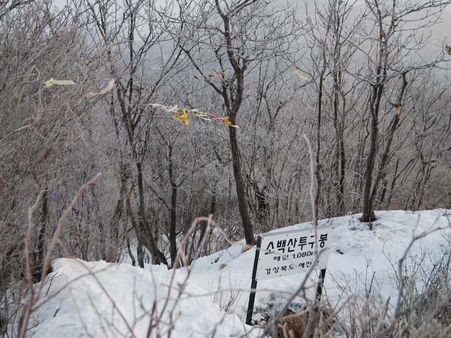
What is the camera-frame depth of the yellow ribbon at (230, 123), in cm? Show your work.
Opposite edges: (224, 117), (237, 128)
True size across the line of sight: about 28.1 cm
Size in the image = sqrt((237 - 224)^2 + (128 - 117)^2) = 17 px
Focal length: about 360 px
Depth = focal length * true size / size in the image = 360 * 28.1 / 17 = 595.1 cm
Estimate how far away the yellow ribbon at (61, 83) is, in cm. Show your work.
Opposite edges: (43, 84), (74, 81)
True size across the line of sight: about 28.9 cm
Size in the image = sqrt((74 - 43)^2 + (84 - 81)^2) = 31 px
Depth = focal length * true size / size in the image = 360 * 28.9 / 31 = 335.6 cm
